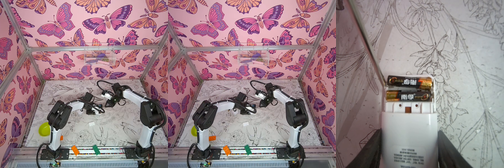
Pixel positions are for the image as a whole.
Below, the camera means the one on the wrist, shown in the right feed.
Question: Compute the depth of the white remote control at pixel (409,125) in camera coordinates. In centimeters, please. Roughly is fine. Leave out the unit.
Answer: 8

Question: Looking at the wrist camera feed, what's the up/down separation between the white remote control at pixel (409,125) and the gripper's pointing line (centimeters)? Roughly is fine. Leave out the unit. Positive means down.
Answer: -2

